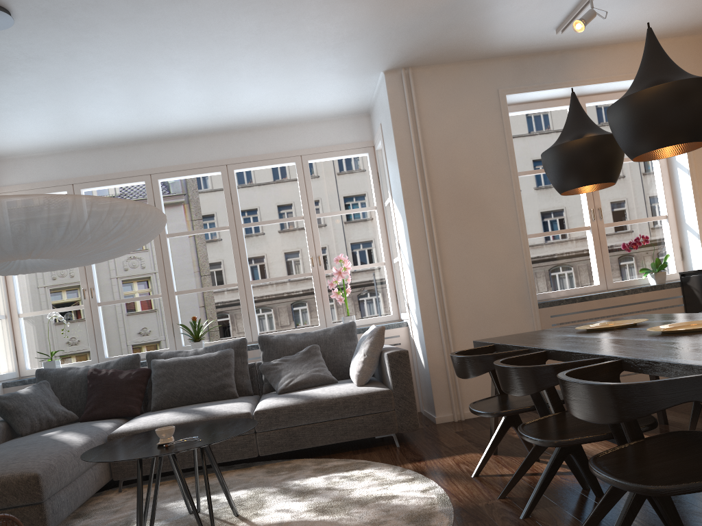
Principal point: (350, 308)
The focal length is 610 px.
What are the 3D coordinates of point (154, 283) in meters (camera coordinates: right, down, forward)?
(-19.45, -2.44, 60.04)

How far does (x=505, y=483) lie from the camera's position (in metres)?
3.01

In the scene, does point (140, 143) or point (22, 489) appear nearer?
point (22, 489)

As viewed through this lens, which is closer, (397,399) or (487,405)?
(487,405)

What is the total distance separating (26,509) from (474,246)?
137 inches

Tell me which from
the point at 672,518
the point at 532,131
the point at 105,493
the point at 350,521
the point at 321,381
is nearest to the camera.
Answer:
the point at 672,518

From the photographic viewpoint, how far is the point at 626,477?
167cm

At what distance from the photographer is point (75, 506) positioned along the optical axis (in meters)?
3.36

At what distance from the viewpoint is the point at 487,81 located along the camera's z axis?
482 cm

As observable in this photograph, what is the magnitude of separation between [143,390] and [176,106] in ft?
7.42

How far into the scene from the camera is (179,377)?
468cm

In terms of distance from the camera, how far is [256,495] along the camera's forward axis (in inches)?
135

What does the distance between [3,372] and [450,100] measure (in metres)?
36.2

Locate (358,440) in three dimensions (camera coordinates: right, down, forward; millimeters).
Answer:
(59, 990, 4538)

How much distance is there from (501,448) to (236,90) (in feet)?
10.7

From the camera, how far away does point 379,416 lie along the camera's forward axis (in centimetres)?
411

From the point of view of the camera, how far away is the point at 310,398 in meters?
4.14

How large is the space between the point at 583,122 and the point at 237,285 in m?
3.41

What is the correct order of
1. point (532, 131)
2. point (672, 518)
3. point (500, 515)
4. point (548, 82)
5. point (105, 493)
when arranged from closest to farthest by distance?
1. point (672, 518)
2. point (500, 515)
3. point (105, 493)
4. point (548, 82)
5. point (532, 131)

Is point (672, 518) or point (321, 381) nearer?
point (672, 518)

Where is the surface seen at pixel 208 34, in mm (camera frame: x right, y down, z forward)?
(-880, -1696, 3748)

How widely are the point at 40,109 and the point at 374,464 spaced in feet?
11.6

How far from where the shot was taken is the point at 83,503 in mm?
3832
